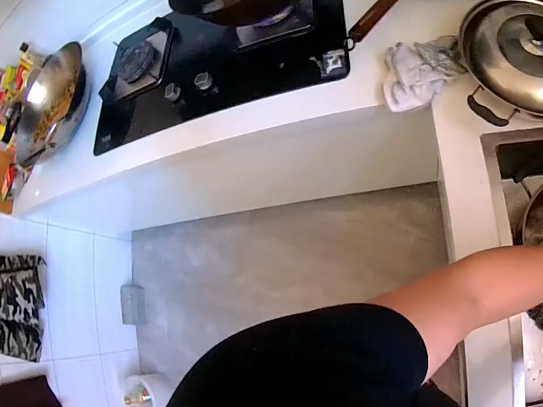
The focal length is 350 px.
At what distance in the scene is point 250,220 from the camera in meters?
1.551

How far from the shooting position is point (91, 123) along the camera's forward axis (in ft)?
3.197

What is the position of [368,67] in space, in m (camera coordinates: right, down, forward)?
(0.180, -0.272, 0.639)

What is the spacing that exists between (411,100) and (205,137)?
40.4 centimetres

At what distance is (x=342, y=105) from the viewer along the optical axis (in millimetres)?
607

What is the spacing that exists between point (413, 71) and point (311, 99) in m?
0.199

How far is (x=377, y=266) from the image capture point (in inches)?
50.06

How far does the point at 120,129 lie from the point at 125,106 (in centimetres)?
7.3

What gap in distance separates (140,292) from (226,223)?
660 mm

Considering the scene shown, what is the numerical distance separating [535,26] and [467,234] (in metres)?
0.375

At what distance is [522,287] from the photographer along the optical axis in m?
0.292

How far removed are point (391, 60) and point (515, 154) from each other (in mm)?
306

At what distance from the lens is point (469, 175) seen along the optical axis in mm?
512

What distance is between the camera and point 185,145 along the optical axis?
2.382 feet

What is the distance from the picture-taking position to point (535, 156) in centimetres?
54.5

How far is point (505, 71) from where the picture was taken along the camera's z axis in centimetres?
47.6

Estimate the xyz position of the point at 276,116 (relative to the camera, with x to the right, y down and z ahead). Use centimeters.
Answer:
(0.5, -16.0, 64.5)

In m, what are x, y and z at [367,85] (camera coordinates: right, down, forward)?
(0.171, -0.222, 0.613)
